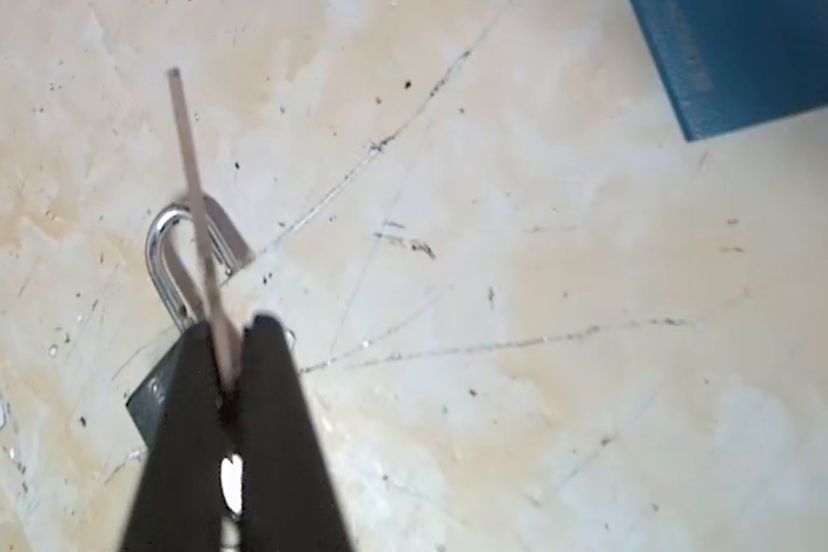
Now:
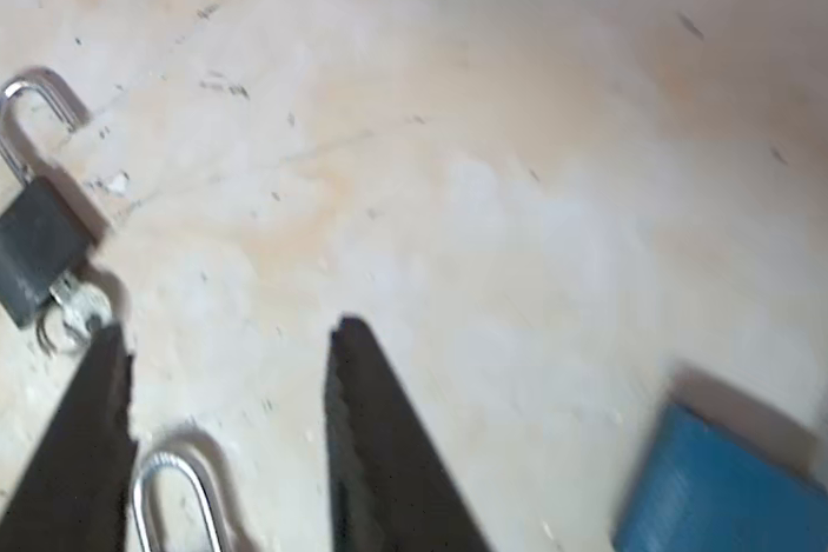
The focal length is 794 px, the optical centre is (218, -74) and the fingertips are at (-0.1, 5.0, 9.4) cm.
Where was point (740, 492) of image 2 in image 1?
out of view
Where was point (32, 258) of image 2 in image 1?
[177, 409]
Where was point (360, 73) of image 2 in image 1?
[583, 245]
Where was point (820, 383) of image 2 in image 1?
out of view
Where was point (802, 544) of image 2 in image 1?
out of view
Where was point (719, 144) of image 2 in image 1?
out of view
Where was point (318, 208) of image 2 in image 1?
[529, 419]
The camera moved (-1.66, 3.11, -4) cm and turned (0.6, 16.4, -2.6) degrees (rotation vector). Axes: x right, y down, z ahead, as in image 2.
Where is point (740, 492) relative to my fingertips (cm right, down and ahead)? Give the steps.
Same point in image 1: out of view, so can't triangulate
Depth ~ 17.4 cm
Right of the camera ~ 11.5 cm
Down from the camera ~ 11.7 cm
From the fingertips = (right, down, depth) - fingertips = (11.5, 11.7, 17.4) - (-0.1, 5.0, 9.4) = (11.6, 6.7, 8.0) cm
Is that point where the fingertips would close? no
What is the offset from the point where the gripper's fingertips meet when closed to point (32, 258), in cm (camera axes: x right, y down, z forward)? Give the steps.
Same point in image 1: (177, 409)
Lens distortion: small
Corrected for the turn = (177, 409) rotated by (-0.6, -16.4, 2.6) degrees = (-86, 444)
Shift in y = 444 - 258 = 186 px
Pixels from centre = 444 - (-74) = 518 px
Depth = (focal length * move down - pixels from centre * move ahead) / shift = (794 * 3.11 - 518 * (-4)) / 186 = (2469.34 - (-2072)) / 186 = 4541.34 / 186 = 24.4 cm
Right of the camera ~ -5.7 cm
Down from the camera ~ 9.6 cm
From the fingertips = (right, down, depth) - fingertips = (-5.7, 9.6, 24.4) - (-0.1, 5.0, 9.4) = (-5.6, 4.6, 15.0) cm
Is that point where the fingertips would close? no
